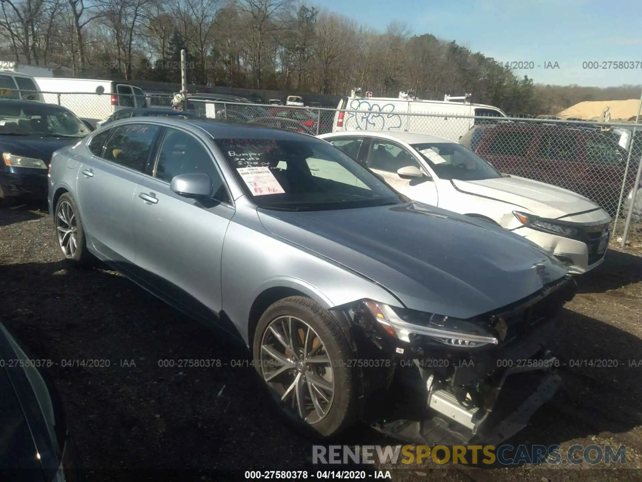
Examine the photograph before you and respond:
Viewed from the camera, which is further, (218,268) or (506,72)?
(506,72)

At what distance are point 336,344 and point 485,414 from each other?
773 millimetres

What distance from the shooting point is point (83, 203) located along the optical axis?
466 cm

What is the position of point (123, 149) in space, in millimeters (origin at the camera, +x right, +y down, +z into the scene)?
(-1791, -831, 4508)

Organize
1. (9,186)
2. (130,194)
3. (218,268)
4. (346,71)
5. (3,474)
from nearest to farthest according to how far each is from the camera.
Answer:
(3,474) < (218,268) < (130,194) < (9,186) < (346,71)

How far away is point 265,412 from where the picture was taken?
120 inches

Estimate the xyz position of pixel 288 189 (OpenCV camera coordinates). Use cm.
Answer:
(-24, -37, 358)

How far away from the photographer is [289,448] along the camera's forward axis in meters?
2.78

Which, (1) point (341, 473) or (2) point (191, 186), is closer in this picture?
(1) point (341, 473)

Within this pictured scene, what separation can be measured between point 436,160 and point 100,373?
15.4 ft

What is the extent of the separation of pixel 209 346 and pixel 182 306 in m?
0.40

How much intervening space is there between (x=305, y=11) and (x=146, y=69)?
17.5 meters

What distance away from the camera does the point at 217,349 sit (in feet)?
12.3

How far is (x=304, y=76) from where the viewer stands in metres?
56.2

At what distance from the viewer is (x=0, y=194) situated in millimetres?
7004

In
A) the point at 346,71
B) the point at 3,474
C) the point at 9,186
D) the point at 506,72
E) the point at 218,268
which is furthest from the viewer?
the point at 346,71

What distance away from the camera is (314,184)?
3814 mm

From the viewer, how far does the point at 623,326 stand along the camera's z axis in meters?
4.82

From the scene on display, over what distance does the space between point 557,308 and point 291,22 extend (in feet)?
181

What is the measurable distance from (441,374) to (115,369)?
2.25m

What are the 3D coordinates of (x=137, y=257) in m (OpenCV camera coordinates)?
(-1.47, 0.13, 3.98)

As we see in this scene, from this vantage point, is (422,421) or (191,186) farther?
(191,186)

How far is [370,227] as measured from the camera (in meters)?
3.19
